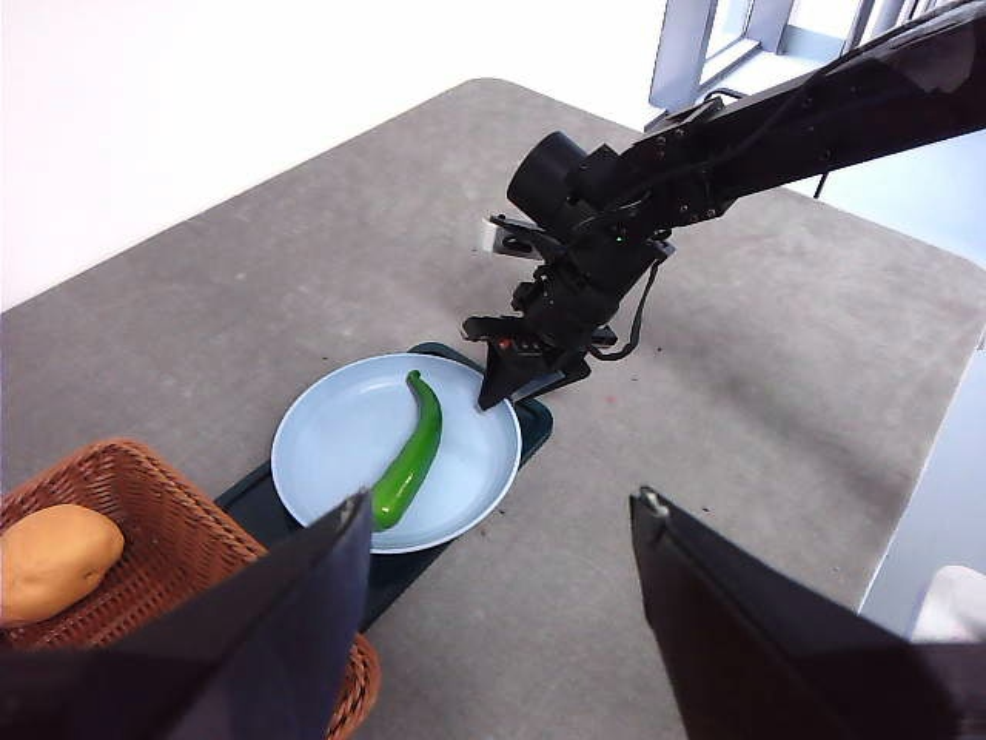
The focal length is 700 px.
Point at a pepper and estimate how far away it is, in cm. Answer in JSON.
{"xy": [409, 449], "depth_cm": 57.1}
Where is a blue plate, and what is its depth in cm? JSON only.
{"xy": [333, 449], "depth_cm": 59.2}
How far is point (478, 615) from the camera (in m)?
0.499
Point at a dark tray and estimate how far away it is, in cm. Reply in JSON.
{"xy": [530, 426], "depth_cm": 62.0}
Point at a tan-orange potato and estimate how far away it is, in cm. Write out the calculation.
Location: (54, 557)
Opposite edges: (62, 504), (62, 611)
Size in the image = 611 - 504 = 107 px
True size: about 6.8 cm
Depth = focal length * true size / size in the image = 700 * 6.8 / 107 = 44.5 cm
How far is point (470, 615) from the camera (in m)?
0.498
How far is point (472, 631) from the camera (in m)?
0.491
